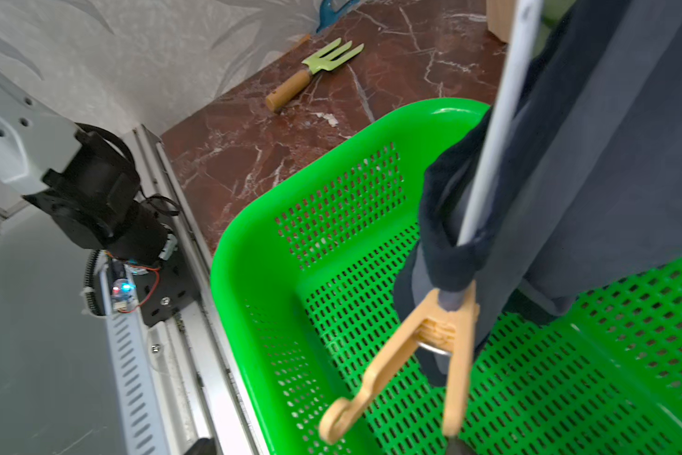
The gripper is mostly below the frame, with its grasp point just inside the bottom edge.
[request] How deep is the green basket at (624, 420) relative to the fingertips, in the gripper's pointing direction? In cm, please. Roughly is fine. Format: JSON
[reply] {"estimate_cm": 9}
